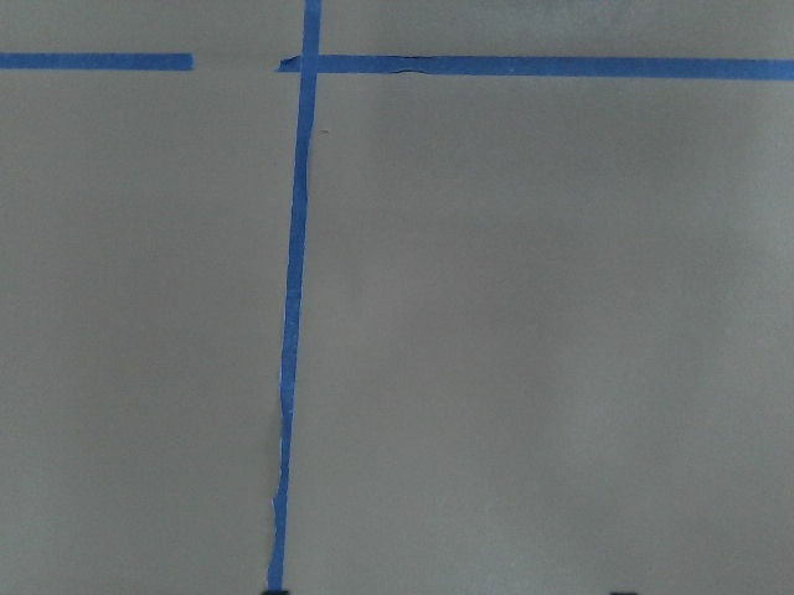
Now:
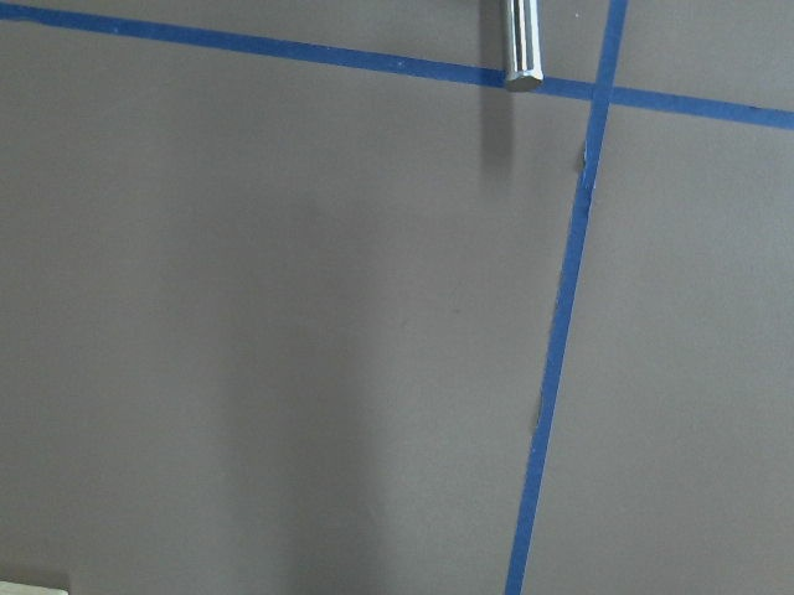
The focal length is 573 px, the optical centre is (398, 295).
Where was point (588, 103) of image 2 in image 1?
out of view
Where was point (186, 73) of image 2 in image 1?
[590, 110]
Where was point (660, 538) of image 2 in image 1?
out of view
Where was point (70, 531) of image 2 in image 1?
out of view
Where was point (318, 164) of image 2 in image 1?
[756, 197]
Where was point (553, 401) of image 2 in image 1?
out of view
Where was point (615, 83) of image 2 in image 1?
out of view
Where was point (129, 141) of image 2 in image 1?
[526, 192]
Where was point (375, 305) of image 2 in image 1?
out of view
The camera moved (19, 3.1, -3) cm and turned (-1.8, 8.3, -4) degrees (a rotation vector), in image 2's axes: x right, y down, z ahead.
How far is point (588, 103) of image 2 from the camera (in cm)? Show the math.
Match in image 1: out of view, so can't triangulate
Estimated depth ≈ 33.6 cm
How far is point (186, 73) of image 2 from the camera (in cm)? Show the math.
Match in image 1: (590, 110)
Lens distortion: small
Corrected for the turn = (590, 110) rotated by (1.8, -8.3, 4) degrees = (515, 108)
Parallax in x = 515 − 186 = 329 px
Pixels from centre = 515 − 398 = 117 px
Depth = (focal length × move right − pixels from centre × move ahead) ÷ parallax = (573 × 19 − 117 × (-3)) ÷ 329 = (10887 − (-351)) ÷ 329 = 11238 ÷ 329 = 34.2 cm
